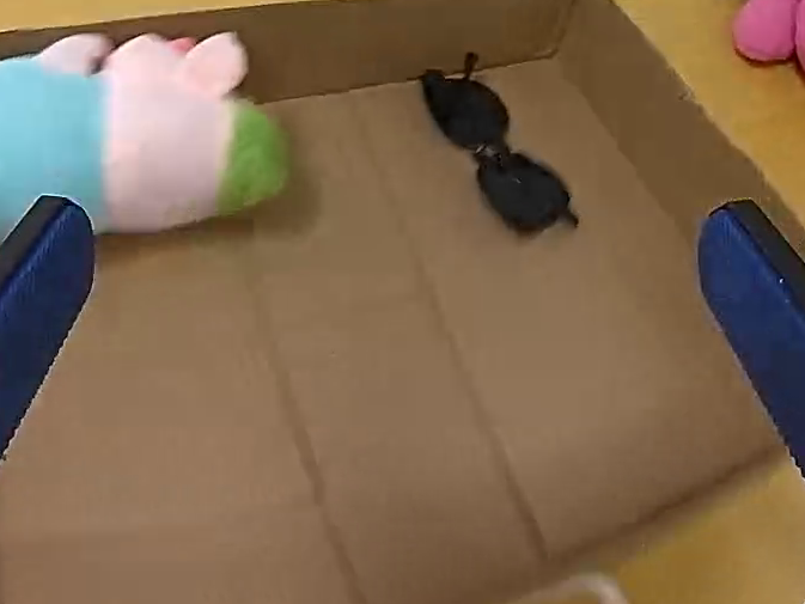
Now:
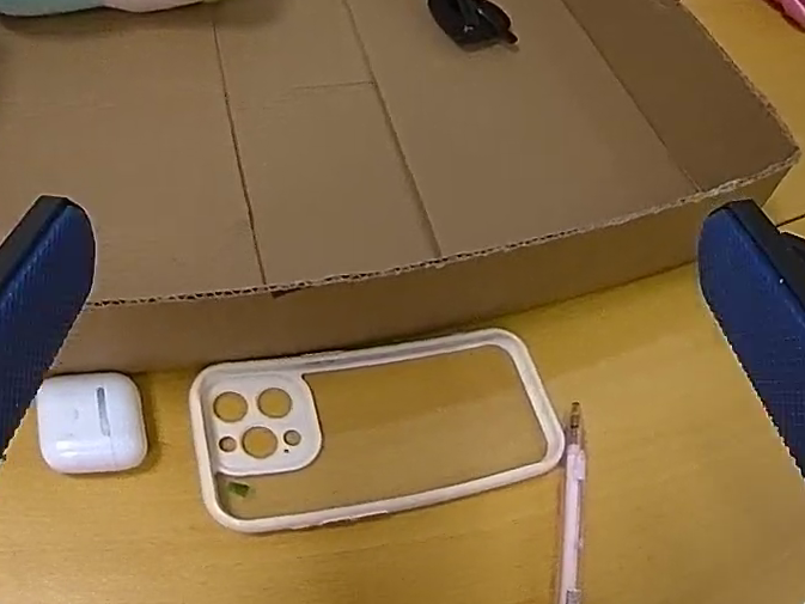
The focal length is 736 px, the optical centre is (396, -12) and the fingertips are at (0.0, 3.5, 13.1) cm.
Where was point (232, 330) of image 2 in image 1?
out of view
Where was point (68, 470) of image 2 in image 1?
out of view
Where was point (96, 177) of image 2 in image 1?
[133, 445]
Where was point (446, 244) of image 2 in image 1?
[528, 491]
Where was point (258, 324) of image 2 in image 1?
out of view
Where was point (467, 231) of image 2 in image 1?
[545, 476]
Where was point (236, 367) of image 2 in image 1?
out of view
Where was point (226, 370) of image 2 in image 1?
out of view
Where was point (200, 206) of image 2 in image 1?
[256, 477]
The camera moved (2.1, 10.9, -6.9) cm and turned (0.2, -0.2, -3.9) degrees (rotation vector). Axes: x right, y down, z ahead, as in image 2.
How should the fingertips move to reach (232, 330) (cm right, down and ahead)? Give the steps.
In image 1: out of view, so can't triangulate
Estimated depth: about 24.5 cm
Right of the camera: about -6.0 cm
Down from the camera: about 12.6 cm
From the fingertips = (right, down, depth) - fingertips = (-6.0, 12.6, 24.5) - (0.0, 3.5, 13.1) = (-6.0, 9.1, 11.4) cm
Between the fingers? no
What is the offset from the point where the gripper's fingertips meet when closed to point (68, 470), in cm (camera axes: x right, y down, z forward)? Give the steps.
In image 1: out of view, so can't triangulate
Estimated depth: about 21.5 cm
Right of the camera: about -12.5 cm
Down from the camera: about 18.3 cm
From the fingertips = (right, down, depth) - fingertips = (-12.5, 18.3, 21.5) - (0.0, 3.5, 13.1) = (-12.5, 14.8, 8.4) cm
Between the fingers? no
